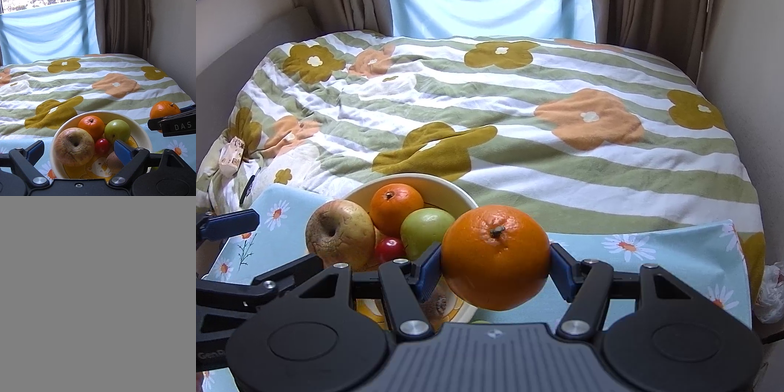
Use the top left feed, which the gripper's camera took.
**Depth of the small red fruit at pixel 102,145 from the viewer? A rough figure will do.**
It's about 24 centimetres away.

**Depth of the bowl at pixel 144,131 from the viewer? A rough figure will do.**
It's about 27 centimetres away.

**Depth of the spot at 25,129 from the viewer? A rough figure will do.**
It's about 52 centimetres away.

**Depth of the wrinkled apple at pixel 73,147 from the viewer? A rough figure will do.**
It's about 21 centimetres away.

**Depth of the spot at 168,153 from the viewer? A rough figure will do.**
It's about 9 centimetres away.

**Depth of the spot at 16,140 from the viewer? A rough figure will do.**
It's about 28 centimetres away.

